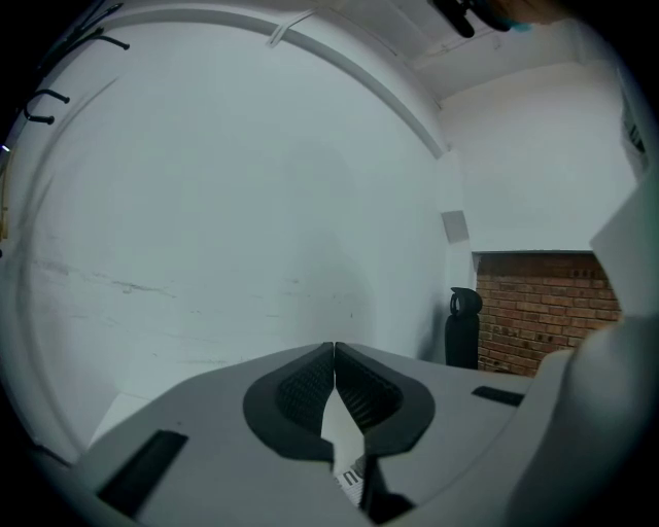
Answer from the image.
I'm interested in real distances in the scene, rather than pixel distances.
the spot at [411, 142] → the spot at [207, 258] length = 1128 millimeters
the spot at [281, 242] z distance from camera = 355 millimeters
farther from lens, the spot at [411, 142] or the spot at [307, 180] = the spot at [411, 142]
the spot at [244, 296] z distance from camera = 306 millimeters
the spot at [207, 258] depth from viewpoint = 268 millimeters
